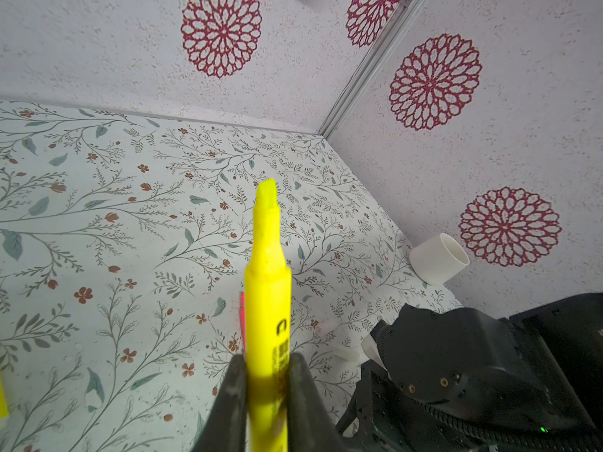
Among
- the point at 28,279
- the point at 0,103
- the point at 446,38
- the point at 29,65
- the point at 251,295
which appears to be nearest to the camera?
the point at 251,295

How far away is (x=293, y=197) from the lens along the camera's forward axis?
0.563 m

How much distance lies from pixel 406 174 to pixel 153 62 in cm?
68.2

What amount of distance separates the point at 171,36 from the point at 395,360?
572 millimetres

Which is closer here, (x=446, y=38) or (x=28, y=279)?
(x=28, y=279)

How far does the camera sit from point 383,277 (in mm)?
564

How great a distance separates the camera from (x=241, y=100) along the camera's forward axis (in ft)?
2.055

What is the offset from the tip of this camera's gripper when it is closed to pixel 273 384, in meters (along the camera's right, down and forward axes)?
(0.005, -0.007, -0.019)

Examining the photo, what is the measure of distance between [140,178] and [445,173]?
71.3 cm

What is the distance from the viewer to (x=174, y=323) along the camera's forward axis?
28.2 cm

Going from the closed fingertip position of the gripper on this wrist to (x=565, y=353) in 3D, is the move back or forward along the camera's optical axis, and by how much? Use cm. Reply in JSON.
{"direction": "forward", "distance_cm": 9.3}

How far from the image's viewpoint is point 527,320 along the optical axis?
212 mm

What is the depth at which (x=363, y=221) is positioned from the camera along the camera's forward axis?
2.186ft

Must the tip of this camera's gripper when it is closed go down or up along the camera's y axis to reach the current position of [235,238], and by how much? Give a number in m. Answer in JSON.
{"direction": "up", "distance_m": 0.031}

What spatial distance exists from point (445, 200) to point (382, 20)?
47.9 cm

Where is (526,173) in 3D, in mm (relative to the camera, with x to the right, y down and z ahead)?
(477, -107, 613)

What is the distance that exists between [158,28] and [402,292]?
0.670 metres

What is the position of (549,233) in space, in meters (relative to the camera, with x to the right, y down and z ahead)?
(0.512, 0.015, 0.604)

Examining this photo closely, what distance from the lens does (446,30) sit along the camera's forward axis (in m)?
0.666

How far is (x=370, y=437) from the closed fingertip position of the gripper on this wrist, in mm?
195

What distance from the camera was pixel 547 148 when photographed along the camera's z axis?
1.928ft

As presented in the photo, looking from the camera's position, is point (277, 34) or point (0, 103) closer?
point (0, 103)

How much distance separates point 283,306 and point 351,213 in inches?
23.38

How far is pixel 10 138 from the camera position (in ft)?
0.962

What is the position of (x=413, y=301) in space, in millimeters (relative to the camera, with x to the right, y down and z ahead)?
(230, 150, 572)

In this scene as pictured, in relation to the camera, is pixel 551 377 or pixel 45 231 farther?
pixel 45 231

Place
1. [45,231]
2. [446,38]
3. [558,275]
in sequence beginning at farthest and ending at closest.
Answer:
[446,38], [558,275], [45,231]
